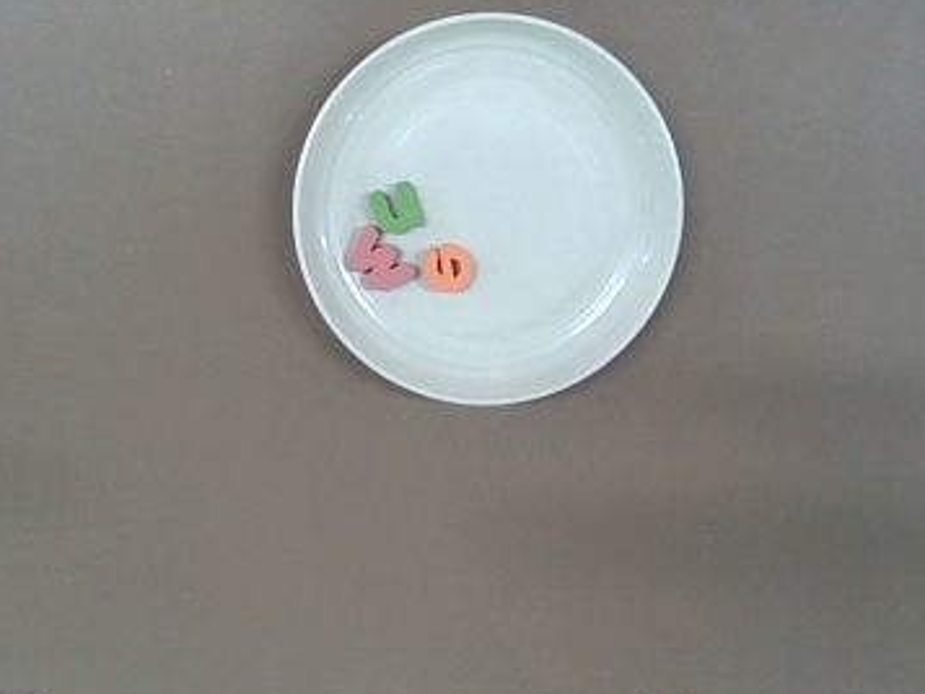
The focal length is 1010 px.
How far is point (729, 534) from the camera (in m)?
0.575
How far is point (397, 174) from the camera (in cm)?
52.5
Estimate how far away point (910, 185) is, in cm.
52.6
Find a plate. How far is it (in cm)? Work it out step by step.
Location: (537, 151)
Edge pixels: (488, 14), (488, 405)
Size in pixels = 405 - 14 = 391 px
Actual size ≈ 19.9 cm
Distance from the camera = focal length · actual size / size in pixels = 1010 · 19.9 / 391 = 51.4 cm
